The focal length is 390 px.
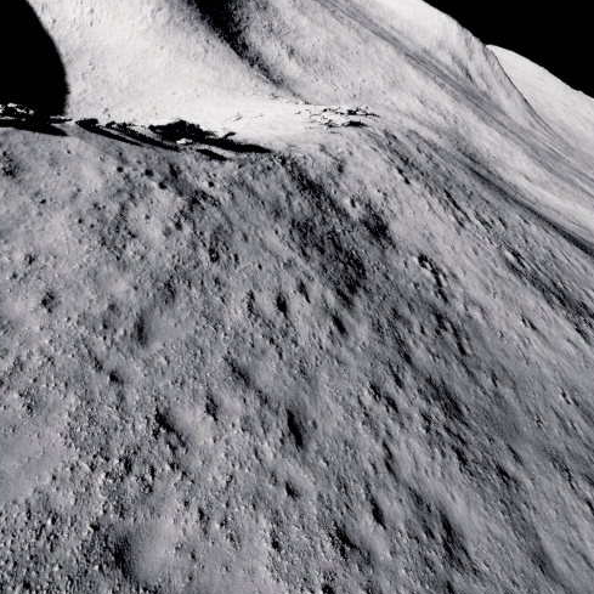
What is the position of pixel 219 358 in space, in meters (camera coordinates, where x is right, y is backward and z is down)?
(-1.84, -9.27, 1.46)

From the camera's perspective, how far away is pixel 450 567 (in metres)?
8.08

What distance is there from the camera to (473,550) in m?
8.59

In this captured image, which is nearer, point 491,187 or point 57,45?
point 491,187

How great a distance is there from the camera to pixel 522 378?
49.0 ft

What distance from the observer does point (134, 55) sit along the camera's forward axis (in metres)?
63.2

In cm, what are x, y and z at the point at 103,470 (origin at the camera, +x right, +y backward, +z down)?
(-322, -659, 289)

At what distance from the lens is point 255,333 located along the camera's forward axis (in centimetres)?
1039

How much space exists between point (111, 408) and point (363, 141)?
28.0 metres

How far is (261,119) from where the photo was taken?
42.5m

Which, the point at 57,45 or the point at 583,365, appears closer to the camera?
the point at 583,365

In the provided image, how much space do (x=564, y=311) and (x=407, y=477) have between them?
18.6 meters

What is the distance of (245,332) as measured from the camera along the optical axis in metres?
10.3

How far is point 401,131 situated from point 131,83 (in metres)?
45.1

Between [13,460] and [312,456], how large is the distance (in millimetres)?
5365

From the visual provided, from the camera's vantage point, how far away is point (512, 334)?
17.2 meters

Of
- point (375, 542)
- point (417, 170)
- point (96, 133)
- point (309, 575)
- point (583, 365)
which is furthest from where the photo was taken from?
point (417, 170)

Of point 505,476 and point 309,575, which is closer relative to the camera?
point 309,575

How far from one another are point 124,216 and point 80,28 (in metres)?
72.2

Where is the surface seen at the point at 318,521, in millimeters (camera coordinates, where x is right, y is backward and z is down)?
(422, -7512, 4279)

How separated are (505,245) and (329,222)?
622 inches

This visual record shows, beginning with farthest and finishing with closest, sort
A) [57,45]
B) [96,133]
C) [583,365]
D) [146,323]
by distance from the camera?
[57,45] → [583,365] → [96,133] → [146,323]

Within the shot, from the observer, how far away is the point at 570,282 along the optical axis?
27.0 m
